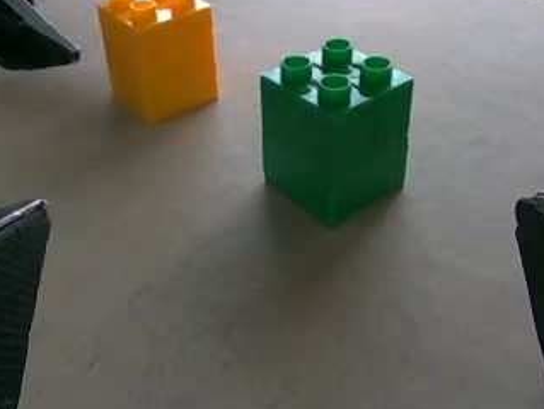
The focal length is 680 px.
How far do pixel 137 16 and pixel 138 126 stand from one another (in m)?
0.04

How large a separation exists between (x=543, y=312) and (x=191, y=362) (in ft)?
0.29

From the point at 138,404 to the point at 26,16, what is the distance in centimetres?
14.8

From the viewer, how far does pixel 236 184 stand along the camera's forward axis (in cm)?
21.4

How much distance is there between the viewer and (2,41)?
0.773 ft

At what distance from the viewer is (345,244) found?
191 mm

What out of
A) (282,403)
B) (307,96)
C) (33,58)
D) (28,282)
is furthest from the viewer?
(33,58)

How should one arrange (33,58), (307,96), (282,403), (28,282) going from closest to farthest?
(28,282), (282,403), (307,96), (33,58)

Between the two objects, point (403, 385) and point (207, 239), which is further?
point (207, 239)

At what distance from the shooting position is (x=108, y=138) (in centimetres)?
23.6

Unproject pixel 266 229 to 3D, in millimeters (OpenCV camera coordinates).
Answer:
(-2, 7, 197)

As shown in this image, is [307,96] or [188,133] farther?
[188,133]

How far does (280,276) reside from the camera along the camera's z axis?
18.2cm

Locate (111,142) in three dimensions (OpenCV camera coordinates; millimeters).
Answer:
(-57, -22, 235)

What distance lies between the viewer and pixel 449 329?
16.6cm

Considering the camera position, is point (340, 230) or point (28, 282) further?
point (340, 230)

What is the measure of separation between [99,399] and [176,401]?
1.7cm

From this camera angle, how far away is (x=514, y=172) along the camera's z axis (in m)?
0.21

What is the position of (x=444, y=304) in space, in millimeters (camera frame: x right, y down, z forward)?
(42, 24, 172)

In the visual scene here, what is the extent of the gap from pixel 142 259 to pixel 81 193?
0.129ft

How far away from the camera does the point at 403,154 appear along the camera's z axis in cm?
20.3

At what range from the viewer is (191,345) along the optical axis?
0.17 metres

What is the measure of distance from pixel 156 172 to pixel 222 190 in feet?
0.08
